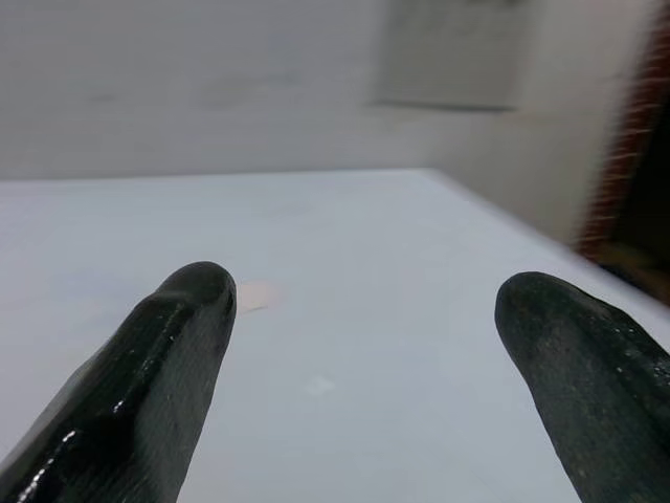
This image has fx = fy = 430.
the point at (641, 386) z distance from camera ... 61 millimeters
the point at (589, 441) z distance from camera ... 71 millimeters
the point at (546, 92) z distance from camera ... 859 millimeters
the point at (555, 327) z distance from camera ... 80 millimeters
